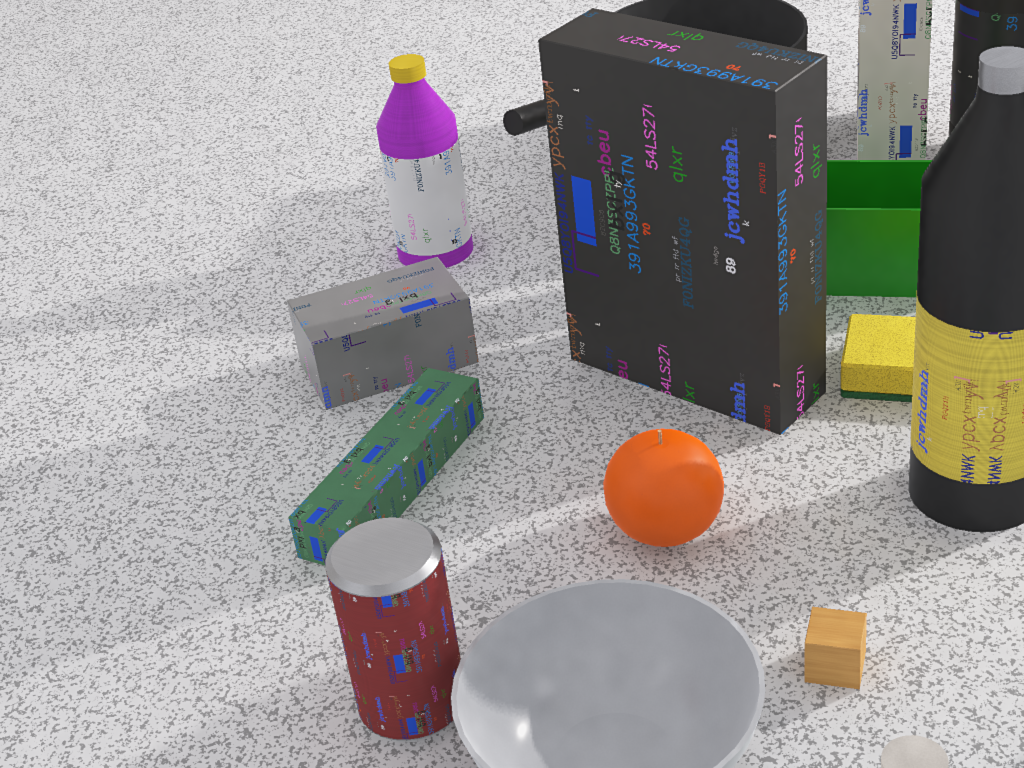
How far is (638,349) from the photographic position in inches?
47.01

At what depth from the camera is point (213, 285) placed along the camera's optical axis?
1411mm

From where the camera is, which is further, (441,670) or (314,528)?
(314,528)

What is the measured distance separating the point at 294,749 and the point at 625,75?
0.486 meters

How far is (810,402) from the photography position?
1.163 meters

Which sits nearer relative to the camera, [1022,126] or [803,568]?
[1022,126]

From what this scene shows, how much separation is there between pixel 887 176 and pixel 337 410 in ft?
1.603

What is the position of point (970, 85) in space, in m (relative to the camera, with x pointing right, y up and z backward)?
(0.399, 0.259, -1.382)

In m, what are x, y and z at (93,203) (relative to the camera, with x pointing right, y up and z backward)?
(-0.414, 0.178, -1.572)

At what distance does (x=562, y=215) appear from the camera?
1174 mm

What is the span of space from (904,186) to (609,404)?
0.326 meters

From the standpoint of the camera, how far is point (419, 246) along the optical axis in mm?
1379

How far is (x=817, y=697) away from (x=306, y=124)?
956 mm

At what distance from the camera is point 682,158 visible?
1.069 meters

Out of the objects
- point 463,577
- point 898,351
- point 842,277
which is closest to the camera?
point 463,577

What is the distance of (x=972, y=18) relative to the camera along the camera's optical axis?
1.350 m

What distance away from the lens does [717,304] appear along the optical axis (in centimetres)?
111.6
